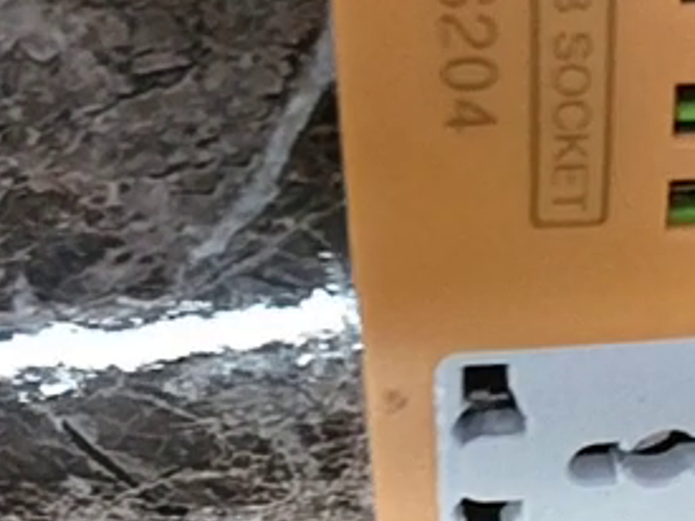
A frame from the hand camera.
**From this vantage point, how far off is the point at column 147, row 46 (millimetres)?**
Relative to the camera, the point at column 147, row 46 sits at a depth of 104 mm.

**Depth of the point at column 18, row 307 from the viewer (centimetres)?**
Along the camera's viewing axis, the point at column 18, row 307 is 12.5 cm out.

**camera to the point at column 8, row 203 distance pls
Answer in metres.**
Seen from the camera, the point at column 8, row 203 lies at a depth of 0.116 m.

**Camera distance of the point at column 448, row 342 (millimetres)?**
In camera coordinates, the point at column 448, row 342 has a depth of 86 mm.

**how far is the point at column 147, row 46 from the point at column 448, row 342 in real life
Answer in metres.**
A string stretched from the point at column 448, row 342 to the point at column 147, row 46 would measure 0.053 m.

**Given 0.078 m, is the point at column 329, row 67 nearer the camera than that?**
no

